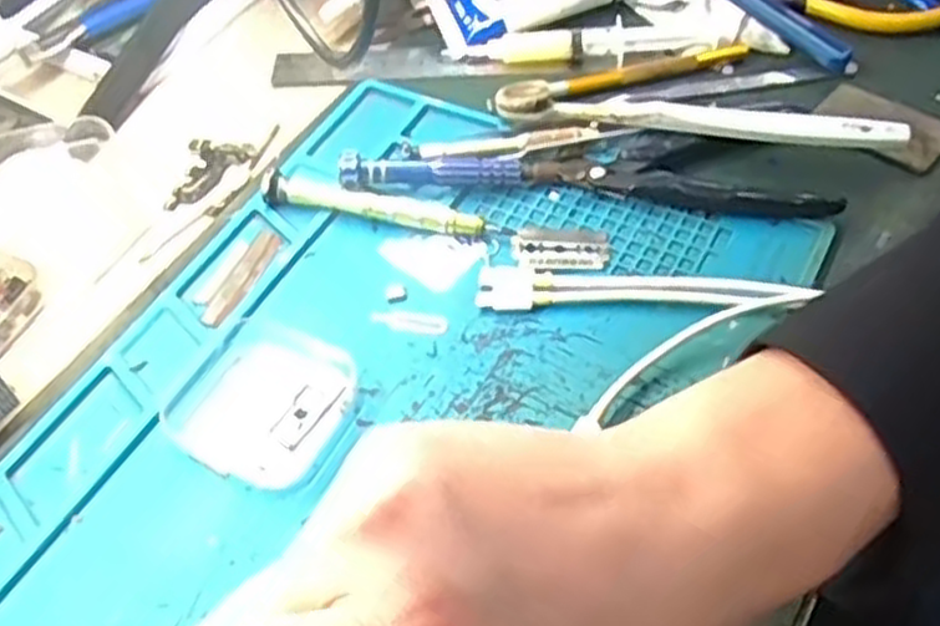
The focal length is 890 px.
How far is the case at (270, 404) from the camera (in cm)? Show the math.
Edges: (318, 338), (214, 473)
True size across the line of sight ≈ 6.7 cm
Size in the image = √((318 - 214)² + (473 - 338)²) = 170 px
Depth = focal length · true size / size in the image = 890 · 6.7 / 170 = 35.1 cm
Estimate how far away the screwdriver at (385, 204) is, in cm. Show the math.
Edges: (263, 186), (510, 234)
True size across the line of sight ≈ 11.5 cm
Size in the image = √((510 - 263)² + (234 - 186)²) = 252 px
Depth = focal length · true size / size in the image = 890 · 11.5 / 252 = 40.6 cm
